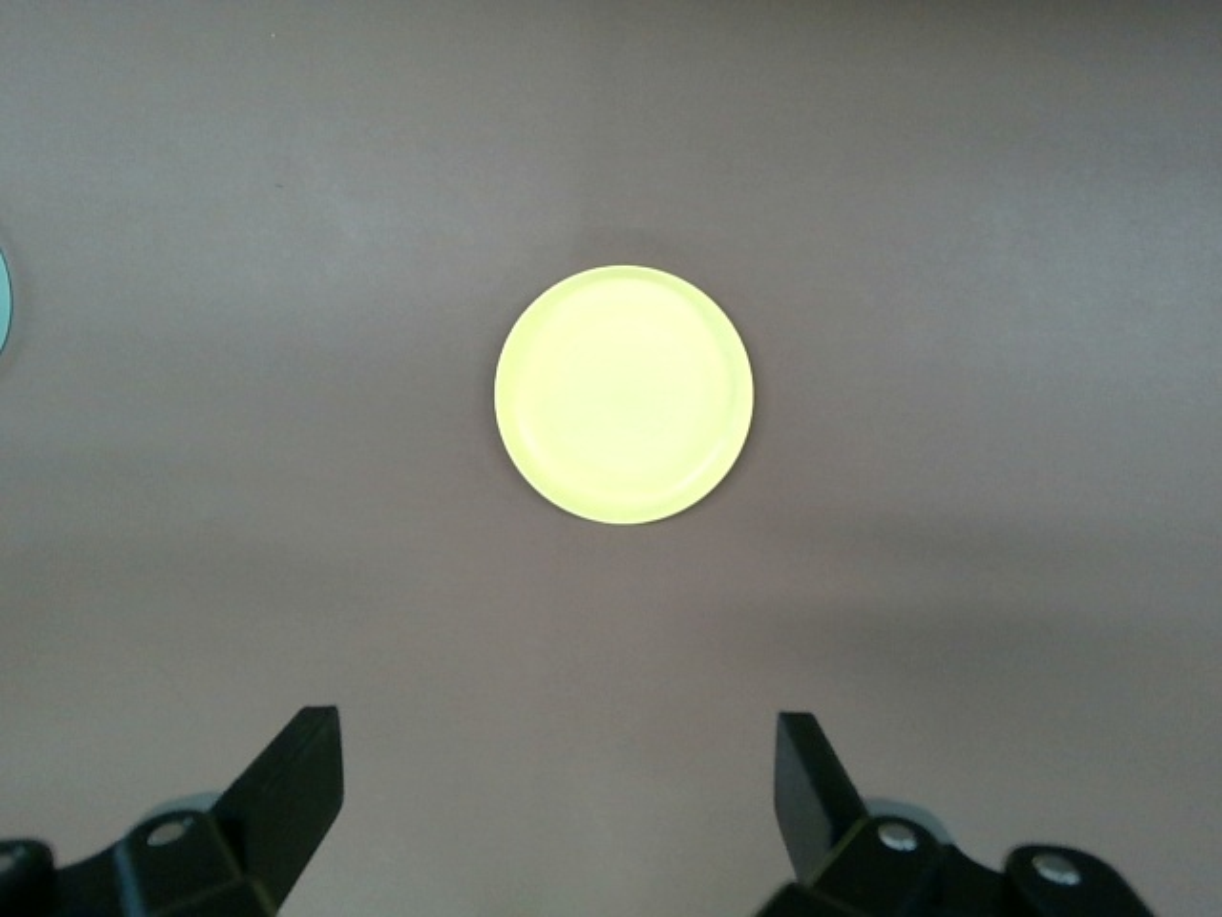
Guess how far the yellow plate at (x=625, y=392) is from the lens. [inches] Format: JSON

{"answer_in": 21.4}

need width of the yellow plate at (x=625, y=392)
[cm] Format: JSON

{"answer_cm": 18.5}

